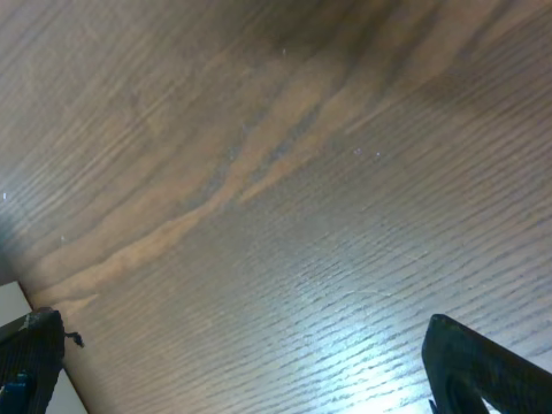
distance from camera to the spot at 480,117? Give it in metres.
0.20 metres
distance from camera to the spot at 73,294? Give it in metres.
0.29 metres
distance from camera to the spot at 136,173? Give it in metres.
0.26 metres
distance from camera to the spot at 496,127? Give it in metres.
0.19 metres
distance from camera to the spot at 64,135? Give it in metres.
0.27 metres
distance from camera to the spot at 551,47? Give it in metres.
0.18 metres
